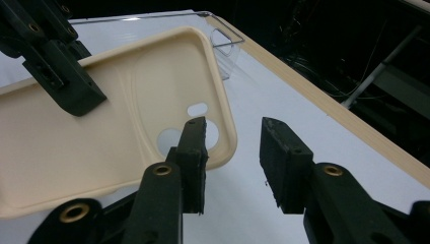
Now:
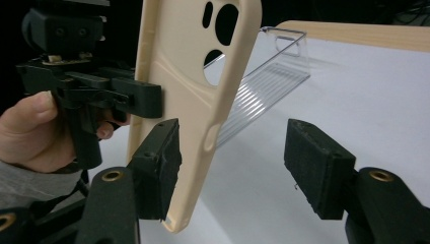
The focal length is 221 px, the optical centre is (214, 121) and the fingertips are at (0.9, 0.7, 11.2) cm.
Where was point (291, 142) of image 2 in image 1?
[263, 140]
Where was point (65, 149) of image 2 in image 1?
out of view
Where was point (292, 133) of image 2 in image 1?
[264, 131]
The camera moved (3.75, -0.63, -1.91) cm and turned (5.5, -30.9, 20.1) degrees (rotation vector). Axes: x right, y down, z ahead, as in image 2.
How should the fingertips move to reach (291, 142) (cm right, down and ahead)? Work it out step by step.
In image 1: (263, 140)
Lens distortion: small
With the camera's turn undone = (263, 140) rotated by (-5.5, 30.9, -20.1) degrees = (432, 121)
Disparity in x = 432 − 291 = 141 px
Pixels from centre = 432 − 214 = 218 px
Depth = (focal length × move right − pixels from centre × move ahead) / disparity = (221 × 3.75 − 218 × (-1.91)) / 141 = (828.75 − (-416.38)) / 141 = 1245.13 / 141 = 8.8 cm
Right of the camera = (x − centre x) × depth / focal length = (291 − 214) × 8.8 / 221 = 3.1 cm
Down from the camera = (y − centre y) × depth / focal length = (142 − 121) × 8.8 / 221 = 0.8 cm
Offset = (right, down, depth) − fingertips = (3.1, 0.8, 8.8) − (0.9, 0.7, 11.2) = (2.2, 0.1, -2.4) cm
Between the fingers? maybe
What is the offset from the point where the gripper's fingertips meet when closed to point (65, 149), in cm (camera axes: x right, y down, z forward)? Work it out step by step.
In image 1: out of view, so can't triangulate
Depth by eye ≈ 23.2 cm
Right of the camera ≈ -15.8 cm
Down from the camera ≈ 3.0 cm
Offset = (right, down, depth) − fingertips = (-15.8, 3.0, 23.2) − (0.9, 0.7, 11.2) = (-16.7, 2.3, 12.0) cm
Between the fingers? no
